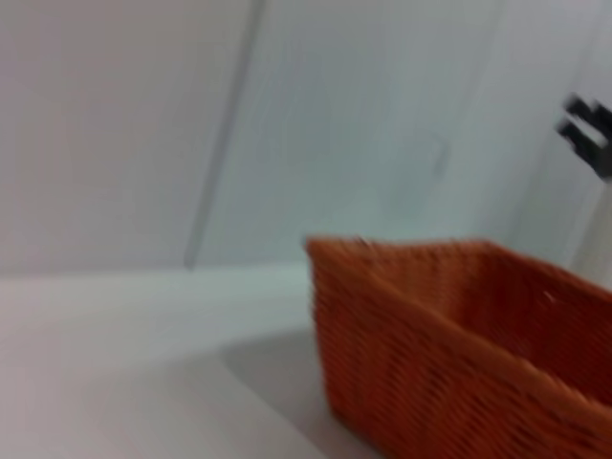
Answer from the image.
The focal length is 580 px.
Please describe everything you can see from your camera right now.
A reddish-brown woven basket sits on a white surface at the lower right, running out of view. Behind it are pale, plain panels, and a blurry dark object pokes in at the right edge. The whole view is somewhat out of focus.
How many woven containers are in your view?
There is one woven container in view.
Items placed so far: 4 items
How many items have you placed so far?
4 items
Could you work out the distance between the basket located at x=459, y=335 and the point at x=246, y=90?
31.2 centimetres.
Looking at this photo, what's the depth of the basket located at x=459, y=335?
32.5 centimetres.
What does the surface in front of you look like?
It is a plain, smooth white surface.
